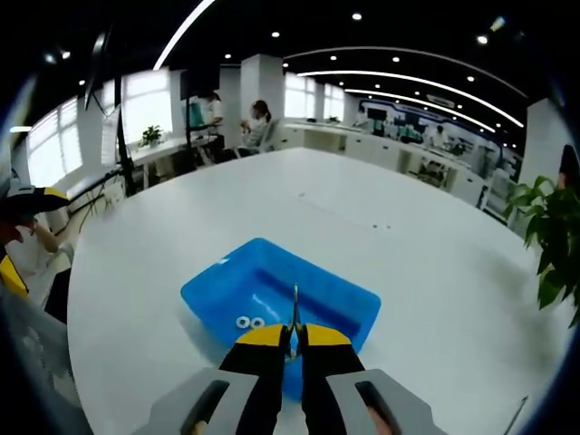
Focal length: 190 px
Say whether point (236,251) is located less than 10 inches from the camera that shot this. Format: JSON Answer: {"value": true}
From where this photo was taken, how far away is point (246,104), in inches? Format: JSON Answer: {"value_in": 129}
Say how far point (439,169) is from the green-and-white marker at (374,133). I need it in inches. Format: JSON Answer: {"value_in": null}
